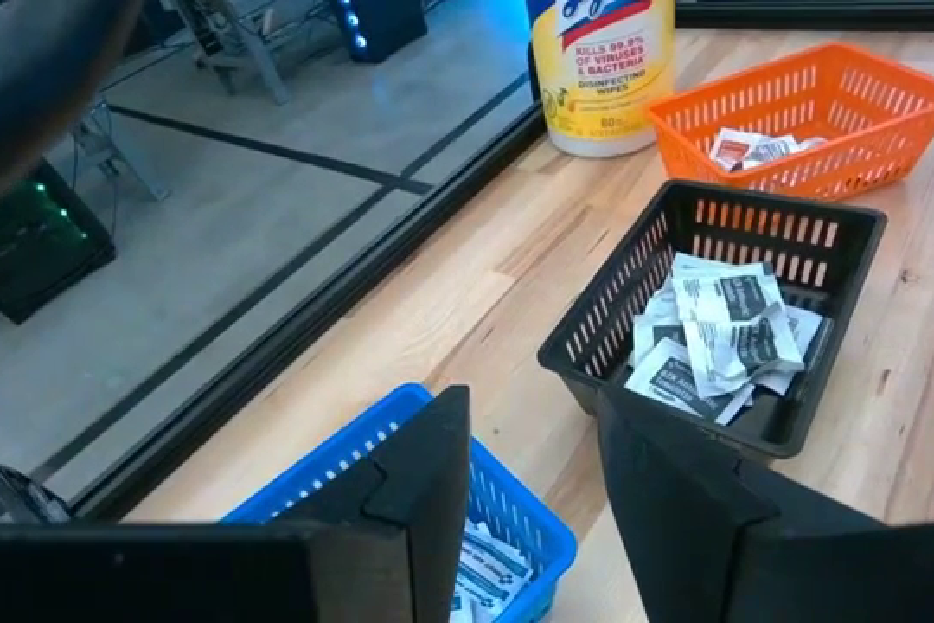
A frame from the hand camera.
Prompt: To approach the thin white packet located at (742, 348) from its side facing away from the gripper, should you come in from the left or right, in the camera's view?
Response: Right.

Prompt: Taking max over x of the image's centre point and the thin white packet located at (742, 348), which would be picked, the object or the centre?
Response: The object.

